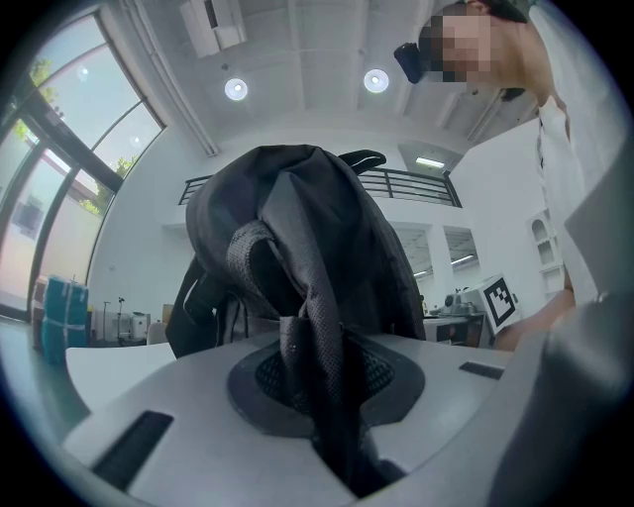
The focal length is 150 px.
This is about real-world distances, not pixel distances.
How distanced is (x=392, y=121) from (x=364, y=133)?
0.890 m

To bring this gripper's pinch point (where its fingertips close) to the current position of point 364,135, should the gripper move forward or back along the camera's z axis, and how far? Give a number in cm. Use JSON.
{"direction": "forward", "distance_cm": 287.7}

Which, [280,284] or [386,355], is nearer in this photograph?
[386,355]

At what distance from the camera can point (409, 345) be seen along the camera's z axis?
0.065 metres

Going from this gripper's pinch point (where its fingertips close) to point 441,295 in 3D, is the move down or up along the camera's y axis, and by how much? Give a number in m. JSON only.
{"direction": "down", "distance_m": 0.600}

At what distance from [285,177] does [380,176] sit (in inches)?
123.94

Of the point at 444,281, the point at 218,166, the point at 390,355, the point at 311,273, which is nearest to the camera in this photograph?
the point at 390,355

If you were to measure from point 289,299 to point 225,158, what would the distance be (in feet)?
14.491

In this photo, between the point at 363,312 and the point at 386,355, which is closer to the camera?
the point at 386,355

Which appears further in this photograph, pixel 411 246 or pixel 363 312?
pixel 411 246

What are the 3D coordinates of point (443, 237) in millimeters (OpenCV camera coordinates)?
(2078, -260, 2037)

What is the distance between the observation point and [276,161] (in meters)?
0.115

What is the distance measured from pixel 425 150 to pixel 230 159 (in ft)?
16.631

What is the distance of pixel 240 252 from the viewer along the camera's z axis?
0.320 feet

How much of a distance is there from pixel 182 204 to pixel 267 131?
2.664 m

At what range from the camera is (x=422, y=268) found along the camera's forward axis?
4.575 meters

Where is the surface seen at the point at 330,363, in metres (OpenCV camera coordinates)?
(0.007, 0.064, 0.075)

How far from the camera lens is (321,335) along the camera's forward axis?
7.9cm

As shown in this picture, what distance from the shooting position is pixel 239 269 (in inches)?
3.86

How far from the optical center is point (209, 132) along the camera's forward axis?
2.632 metres

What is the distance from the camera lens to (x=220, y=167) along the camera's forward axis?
2930 millimetres

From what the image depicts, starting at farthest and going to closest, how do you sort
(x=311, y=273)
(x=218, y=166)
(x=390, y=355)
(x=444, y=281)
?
(x=218, y=166) → (x=444, y=281) → (x=311, y=273) → (x=390, y=355)

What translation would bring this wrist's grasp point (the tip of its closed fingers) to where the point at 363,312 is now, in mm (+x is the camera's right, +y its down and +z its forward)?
(30, -3, 8)

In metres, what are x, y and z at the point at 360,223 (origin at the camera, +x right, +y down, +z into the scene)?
(0.034, -0.024, 0.116)

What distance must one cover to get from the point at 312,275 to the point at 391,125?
4.643m

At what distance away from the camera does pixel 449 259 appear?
192.6cm

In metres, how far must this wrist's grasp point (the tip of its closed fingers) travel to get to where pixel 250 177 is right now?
0.133
